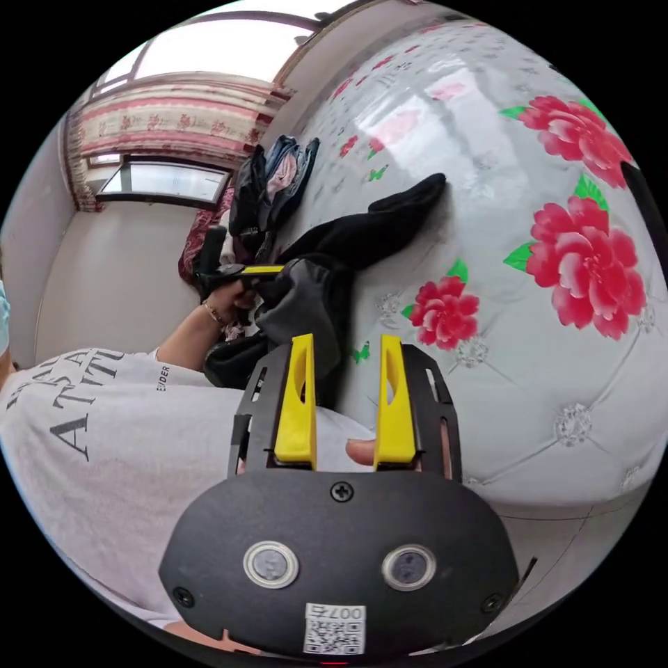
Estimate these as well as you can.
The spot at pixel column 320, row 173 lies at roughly 45.4 cm from the camera.
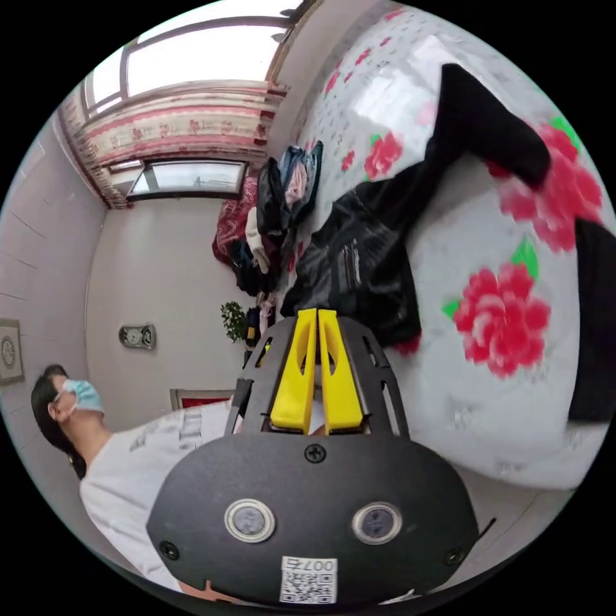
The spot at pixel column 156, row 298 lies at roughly 160.7 cm from the camera.
